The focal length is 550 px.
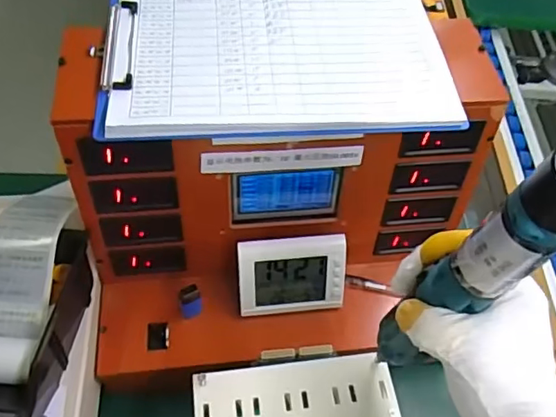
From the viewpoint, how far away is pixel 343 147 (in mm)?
511

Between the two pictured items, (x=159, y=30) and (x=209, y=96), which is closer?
(x=209, y=96)

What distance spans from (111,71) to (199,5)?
119 millimetres

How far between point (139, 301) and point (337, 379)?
0.237m

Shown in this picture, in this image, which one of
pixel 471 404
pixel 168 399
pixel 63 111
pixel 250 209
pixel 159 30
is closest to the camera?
pixel 471 404

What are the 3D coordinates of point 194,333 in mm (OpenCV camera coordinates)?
(-88, 131, 576)

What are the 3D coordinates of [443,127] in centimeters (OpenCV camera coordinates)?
(14.5, -7.1, 47.5)

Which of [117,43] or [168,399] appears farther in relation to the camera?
[168,399]

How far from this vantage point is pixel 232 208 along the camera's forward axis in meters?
0.562

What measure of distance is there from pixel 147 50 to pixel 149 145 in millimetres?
88

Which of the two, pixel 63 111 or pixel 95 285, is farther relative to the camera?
pixel 95 285

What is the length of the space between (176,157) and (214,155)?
3.5 centimetres

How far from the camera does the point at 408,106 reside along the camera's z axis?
473mm

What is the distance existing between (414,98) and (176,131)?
0.208 m

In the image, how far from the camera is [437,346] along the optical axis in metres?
0.310

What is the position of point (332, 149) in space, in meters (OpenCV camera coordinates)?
(0.051, -0.055, 0.511)

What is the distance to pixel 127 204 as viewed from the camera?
0.528 m

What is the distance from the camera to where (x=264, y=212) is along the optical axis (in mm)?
569

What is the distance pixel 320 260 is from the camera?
1.872 ft

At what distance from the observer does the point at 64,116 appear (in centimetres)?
45.3

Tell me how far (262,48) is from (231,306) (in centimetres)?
27.3

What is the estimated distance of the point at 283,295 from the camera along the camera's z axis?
22.99 inches

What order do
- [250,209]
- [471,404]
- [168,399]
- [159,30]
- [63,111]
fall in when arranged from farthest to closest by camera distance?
[168,399], [250,209], [159,30], [63,111], [471,404]
